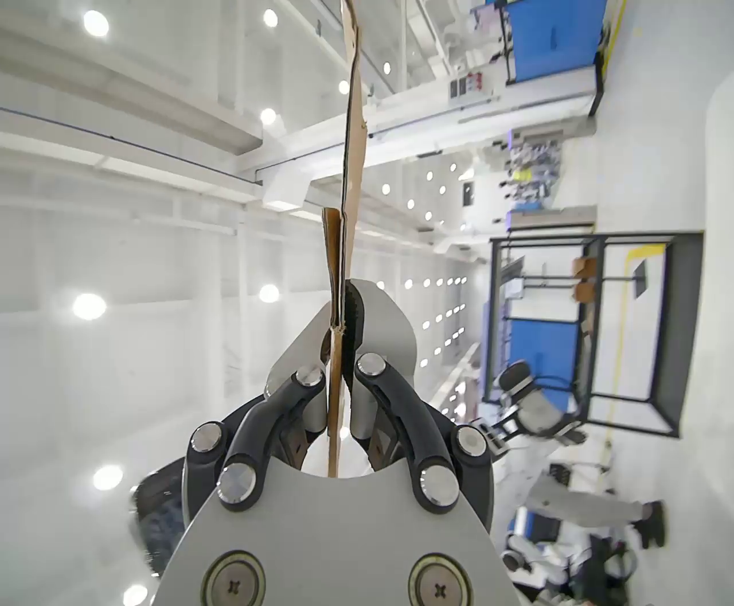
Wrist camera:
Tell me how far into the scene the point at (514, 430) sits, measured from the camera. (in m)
I'd say 0.47 m.
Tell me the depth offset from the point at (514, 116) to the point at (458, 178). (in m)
It's 2.57 m deeper.
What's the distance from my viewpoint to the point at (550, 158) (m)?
Approximately 4.39 m.
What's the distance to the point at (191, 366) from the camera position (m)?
Looks like 3.10 m.
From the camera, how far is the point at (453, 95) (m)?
I'd estimate 3.85 m.
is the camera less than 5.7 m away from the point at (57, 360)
Yes.
